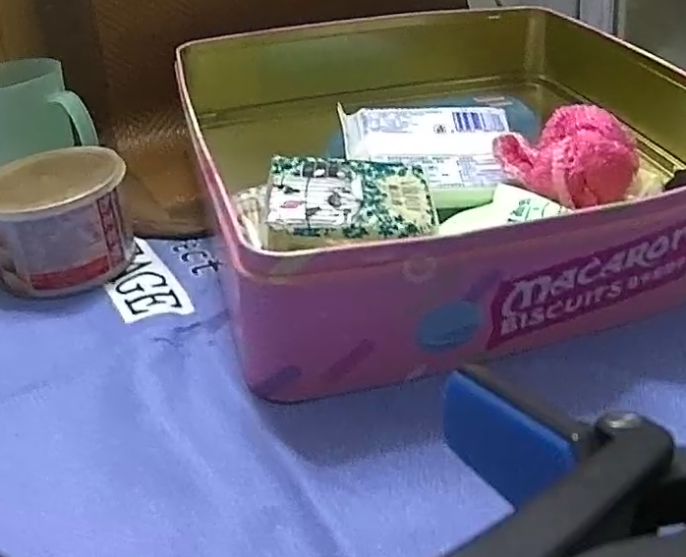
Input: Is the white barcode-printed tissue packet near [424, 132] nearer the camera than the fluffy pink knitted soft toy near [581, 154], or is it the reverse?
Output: The fluffy pink knitted soft toy.
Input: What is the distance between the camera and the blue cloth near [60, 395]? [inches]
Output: Approx. 11.7 in.
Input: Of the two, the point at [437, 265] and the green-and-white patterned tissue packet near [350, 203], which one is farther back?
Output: The green-and-white patterned tissue packet near [350, 203].
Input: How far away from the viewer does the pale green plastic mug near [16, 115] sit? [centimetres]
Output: Approx. 40.6 cm.
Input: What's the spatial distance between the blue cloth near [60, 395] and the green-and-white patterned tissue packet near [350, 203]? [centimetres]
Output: Approx. 15.3 cm.
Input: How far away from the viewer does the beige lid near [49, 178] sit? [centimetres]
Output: Approx. 37.2 cm.
